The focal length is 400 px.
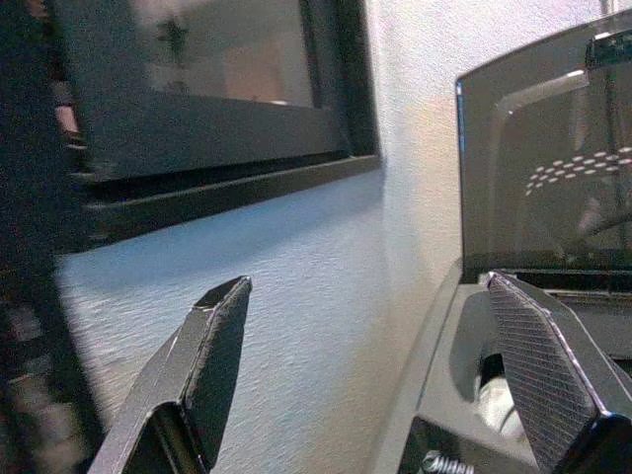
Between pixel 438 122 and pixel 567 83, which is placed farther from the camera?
pixel 438 122

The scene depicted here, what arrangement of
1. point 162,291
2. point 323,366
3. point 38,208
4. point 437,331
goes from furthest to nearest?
1. point 323,366
2. point 437,331
3. point 162,291
4. point 38,208

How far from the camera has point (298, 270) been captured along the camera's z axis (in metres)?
0.480

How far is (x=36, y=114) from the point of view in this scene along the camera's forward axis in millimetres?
215

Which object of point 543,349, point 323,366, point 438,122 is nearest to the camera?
point 543,349

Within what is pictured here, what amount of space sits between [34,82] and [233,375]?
21.4 cm

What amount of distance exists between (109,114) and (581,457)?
29.7 centimetres

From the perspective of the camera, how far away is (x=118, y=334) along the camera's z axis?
258mm

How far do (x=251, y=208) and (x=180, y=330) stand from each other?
322mm

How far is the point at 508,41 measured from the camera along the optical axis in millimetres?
619

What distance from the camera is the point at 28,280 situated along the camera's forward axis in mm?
211

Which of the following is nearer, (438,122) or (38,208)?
(38,208)

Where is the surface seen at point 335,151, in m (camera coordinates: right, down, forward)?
(0.024, -0.133, 0.639)

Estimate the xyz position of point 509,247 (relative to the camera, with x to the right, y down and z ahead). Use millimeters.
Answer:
(240, 15, 514)

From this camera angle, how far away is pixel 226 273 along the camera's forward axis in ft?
1.185

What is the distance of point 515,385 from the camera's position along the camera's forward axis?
0.096 metres

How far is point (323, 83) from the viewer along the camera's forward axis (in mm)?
636

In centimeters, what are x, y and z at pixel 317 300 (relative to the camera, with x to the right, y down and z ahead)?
(-0.4, 8.3, 51.7)

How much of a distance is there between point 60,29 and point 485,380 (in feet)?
1.598

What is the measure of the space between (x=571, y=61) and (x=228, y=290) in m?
0.498

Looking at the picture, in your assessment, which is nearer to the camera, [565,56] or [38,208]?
[38,208]

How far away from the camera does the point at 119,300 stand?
0.261m

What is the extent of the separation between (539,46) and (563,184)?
0.159m
